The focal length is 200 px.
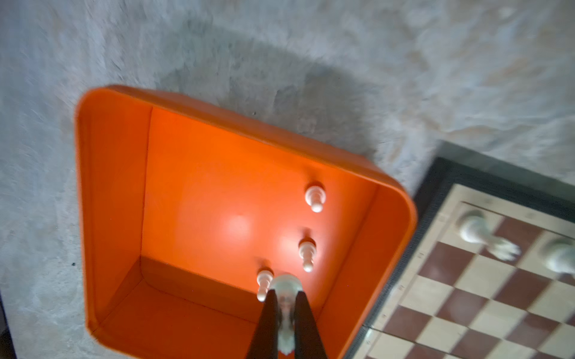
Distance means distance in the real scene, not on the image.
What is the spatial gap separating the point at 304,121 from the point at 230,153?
0.061m

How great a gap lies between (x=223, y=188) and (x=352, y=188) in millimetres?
103

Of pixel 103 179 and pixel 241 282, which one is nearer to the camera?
pixel 103 179

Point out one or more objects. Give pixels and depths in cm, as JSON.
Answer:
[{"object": "orange tray", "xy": [111, 186], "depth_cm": 13.7}]

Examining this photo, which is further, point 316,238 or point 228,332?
point 228,332

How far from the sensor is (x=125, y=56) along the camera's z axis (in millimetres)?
147

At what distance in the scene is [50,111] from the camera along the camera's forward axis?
16.5cm

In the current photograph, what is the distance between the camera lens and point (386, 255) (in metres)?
0.116

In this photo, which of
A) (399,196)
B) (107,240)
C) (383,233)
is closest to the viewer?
(399,196)

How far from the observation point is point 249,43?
13.7 cm

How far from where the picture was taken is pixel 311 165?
15.5 centimetres

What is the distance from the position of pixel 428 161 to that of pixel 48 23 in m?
0.291

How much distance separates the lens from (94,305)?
5.92 inches

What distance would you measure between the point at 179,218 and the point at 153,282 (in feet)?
0.263

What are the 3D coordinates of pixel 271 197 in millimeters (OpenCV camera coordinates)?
(-10, 10, 165)

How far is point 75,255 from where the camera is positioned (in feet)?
0.688

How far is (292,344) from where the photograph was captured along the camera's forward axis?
0.083m

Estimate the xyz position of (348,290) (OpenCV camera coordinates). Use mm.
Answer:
(49, 75, 152)
